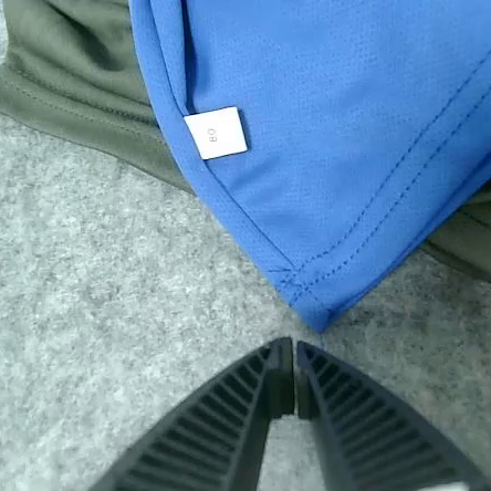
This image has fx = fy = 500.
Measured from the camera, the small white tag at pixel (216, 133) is 14.3 cm away.
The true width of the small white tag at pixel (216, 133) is 1.5 cm.
